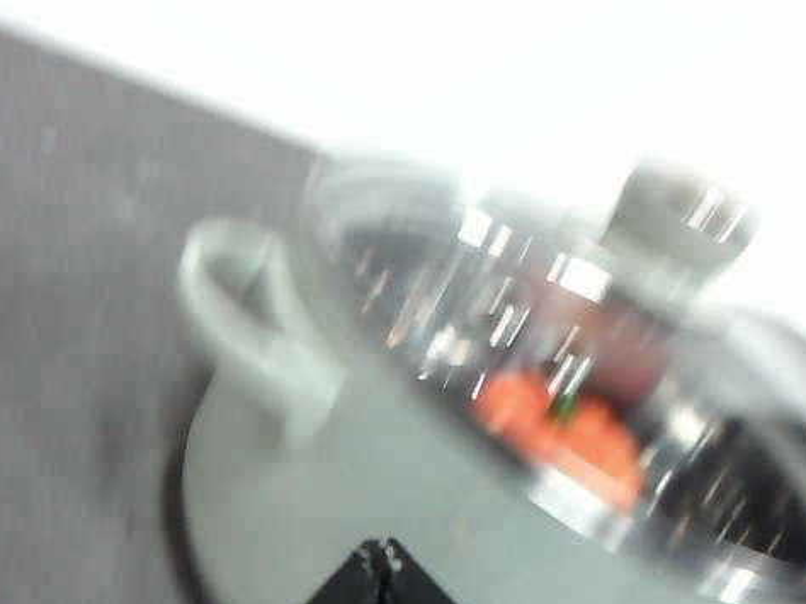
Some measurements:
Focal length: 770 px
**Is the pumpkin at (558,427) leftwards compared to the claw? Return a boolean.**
False

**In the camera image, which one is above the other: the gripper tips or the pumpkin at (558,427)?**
The pumpkin at (558,427)

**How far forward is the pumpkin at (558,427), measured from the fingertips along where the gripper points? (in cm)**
18.2cm

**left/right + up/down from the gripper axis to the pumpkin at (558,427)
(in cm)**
Right 7.4cm, then down 4.8cm

